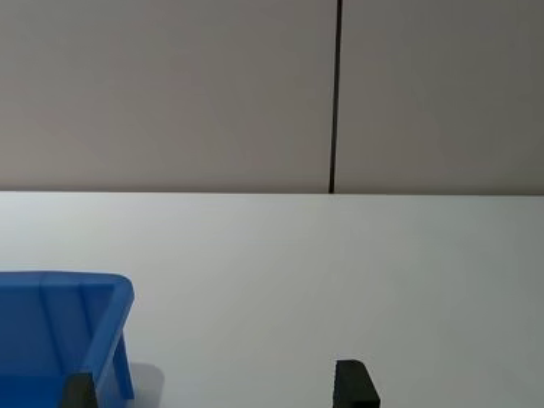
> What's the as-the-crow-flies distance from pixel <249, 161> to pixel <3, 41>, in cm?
24.8
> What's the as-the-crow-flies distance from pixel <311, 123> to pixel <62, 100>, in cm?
23.0
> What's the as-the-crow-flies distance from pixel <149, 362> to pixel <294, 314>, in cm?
10.3
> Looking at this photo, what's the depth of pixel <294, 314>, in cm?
38.7
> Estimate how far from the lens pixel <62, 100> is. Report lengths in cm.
51.7
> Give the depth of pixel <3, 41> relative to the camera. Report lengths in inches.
19.4
